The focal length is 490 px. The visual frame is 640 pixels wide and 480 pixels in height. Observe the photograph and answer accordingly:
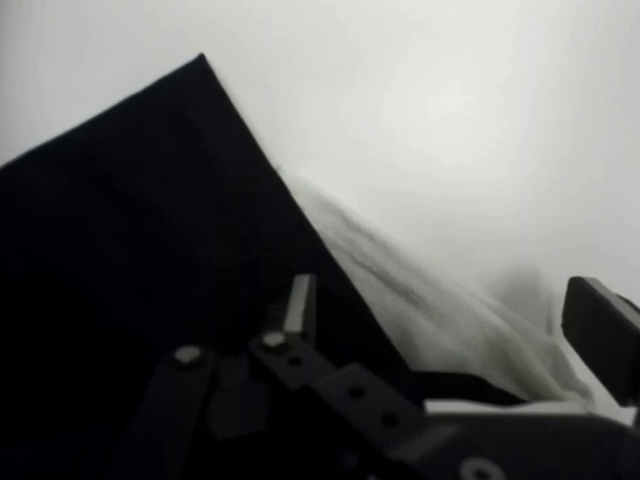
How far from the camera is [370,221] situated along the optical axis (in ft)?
0.624

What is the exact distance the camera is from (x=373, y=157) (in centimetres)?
18.9

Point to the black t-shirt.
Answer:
(133,213)

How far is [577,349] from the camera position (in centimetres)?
15.2

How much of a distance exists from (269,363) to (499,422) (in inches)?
1.93

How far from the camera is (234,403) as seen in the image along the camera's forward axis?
112mm

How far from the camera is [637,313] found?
13.1 centimetres

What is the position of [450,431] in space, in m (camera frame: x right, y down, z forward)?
(0.021, 0.031, 0.079)

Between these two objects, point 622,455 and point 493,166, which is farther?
point 493,166

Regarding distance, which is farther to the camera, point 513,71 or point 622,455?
point 513,71

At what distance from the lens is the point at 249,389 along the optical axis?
0.112 m

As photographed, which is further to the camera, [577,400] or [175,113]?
[175,113]

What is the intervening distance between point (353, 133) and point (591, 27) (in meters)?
0.093

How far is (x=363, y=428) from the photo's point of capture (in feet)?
0.272

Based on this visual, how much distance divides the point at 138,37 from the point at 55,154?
0.060 metres

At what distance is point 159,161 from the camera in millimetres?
201

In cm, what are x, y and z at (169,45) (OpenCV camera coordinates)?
(-6.2, -8.1, 20.8)

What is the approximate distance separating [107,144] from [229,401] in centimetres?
13.8
